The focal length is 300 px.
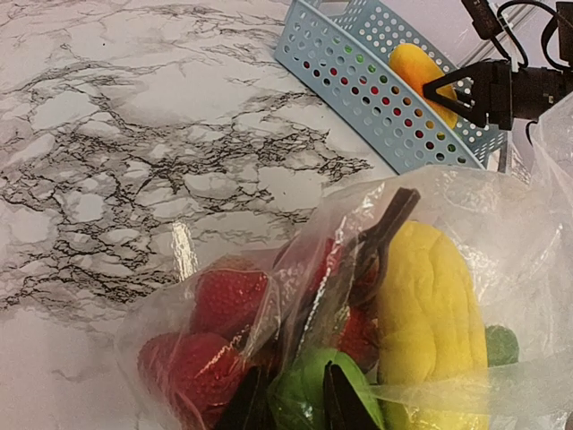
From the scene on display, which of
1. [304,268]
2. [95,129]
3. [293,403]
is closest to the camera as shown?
[293,403]

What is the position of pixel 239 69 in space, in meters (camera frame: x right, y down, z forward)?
(-0.054, -0.157, 0.283)

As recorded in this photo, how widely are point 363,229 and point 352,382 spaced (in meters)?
0.064

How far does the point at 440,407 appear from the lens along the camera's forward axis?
86mm

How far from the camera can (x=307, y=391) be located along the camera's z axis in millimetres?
83

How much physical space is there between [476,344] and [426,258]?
43 millimetres

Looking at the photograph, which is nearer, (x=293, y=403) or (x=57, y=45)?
(x=293, y=403)

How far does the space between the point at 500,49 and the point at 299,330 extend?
1.096 ft

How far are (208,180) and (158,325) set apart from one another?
110mm

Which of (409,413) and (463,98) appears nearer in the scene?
(409,413)

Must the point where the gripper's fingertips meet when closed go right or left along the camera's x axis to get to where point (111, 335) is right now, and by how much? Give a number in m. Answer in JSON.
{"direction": "left", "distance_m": 0.106}

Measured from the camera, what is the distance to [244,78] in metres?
0.280

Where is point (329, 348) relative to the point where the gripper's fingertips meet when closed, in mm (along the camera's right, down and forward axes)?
(12, -9, 5)

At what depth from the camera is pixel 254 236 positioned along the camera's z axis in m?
0.213

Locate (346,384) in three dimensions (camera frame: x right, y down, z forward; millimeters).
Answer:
(15, 46, 76)

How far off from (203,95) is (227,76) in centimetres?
4.1

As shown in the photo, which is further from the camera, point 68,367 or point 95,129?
point 95,129

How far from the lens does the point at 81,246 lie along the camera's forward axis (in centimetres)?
15.9

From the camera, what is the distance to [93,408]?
12.3cm

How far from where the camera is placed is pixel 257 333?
100 millimetres

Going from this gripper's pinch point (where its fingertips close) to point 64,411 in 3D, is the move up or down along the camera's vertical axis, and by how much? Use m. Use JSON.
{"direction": "down", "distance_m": 0.055}

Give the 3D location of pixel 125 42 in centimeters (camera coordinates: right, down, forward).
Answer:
(-17.0, -18.3, 24.0)

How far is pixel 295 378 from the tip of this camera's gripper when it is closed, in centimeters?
0.8

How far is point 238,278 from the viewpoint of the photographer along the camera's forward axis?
116mm

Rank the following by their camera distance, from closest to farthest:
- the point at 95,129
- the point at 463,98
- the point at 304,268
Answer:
the point at 304,268
the point at 95,129
the point at 463,98

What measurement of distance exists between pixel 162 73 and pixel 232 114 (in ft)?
0.265

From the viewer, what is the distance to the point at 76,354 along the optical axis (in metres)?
0.133
